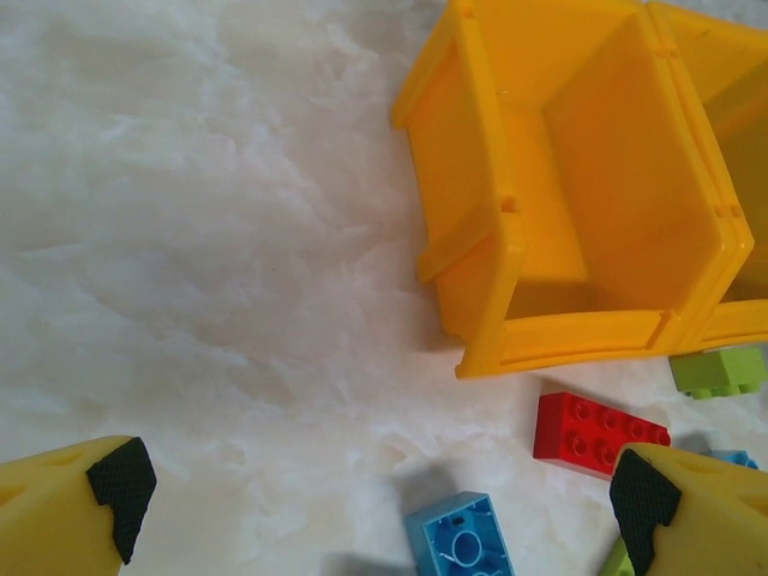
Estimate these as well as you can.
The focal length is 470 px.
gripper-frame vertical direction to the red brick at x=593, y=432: down
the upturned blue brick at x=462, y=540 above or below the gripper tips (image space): below
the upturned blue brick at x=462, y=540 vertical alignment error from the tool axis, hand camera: down by 10.1 centimeters
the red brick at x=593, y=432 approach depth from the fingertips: 10.1 centimeters
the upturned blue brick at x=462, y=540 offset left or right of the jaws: right by 3.4 centimeters
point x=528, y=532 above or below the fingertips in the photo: below
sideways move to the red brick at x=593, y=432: right by 10.1 centimeters
